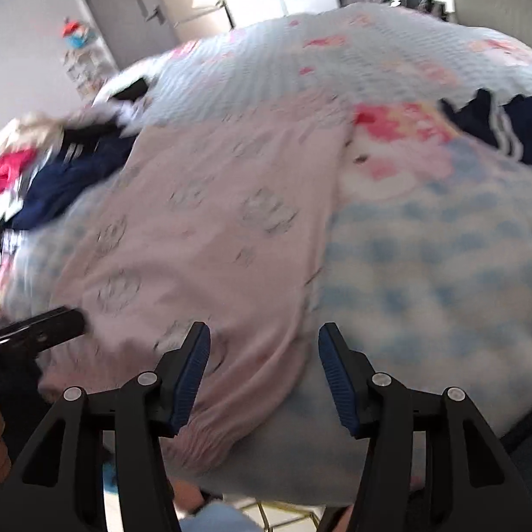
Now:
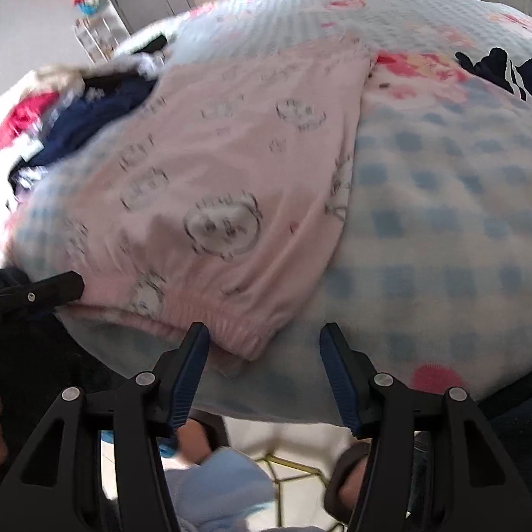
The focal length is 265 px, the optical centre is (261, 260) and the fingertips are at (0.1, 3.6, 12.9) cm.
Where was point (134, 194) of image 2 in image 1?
[105, 294]
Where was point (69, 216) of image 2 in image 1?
[50, 300]
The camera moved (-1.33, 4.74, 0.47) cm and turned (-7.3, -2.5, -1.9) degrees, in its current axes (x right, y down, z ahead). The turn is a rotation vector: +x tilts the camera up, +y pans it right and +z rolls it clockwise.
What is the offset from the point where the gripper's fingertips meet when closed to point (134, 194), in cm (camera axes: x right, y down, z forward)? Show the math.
Same point in image 1: (105, 294)
Lens distortion: too large to triangulate
Depth by eye ≈ 17.4 cm
Right of the camera ≈ -9.3 cm
Down from the camera ≈ -4.8 cm
From the fingertips = (right, down, depth) − fingertips = (-9.3, -4.8, 17.4) − (0.1, 3.6, 12.9) = (-9.4, -8.4, 4.5) cm
Between the fingers? no
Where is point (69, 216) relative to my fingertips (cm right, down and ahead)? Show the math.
Same point in image 1: (50, 300)
Lens distortion: too large to triangulate
Depth by eye ≈ 20.4 cm
Right of the camera ≈ -18.6 cm
Down from the camera ≈ -4.3 cm
From the fingertips = (right, down, depth) − fingertips = (-18.6, -4.3, 20.4) − (0.1, 3.6, 12.9) = (-18.7, -7.9, 7.5) cm
Between the fingers? no
